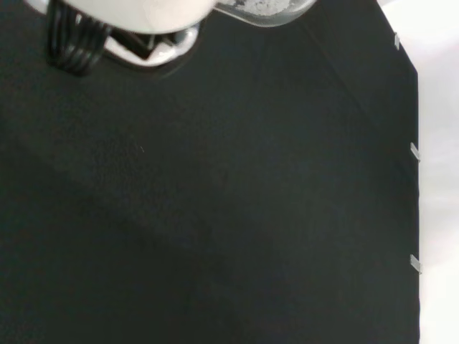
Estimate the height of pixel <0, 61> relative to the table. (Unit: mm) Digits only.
0
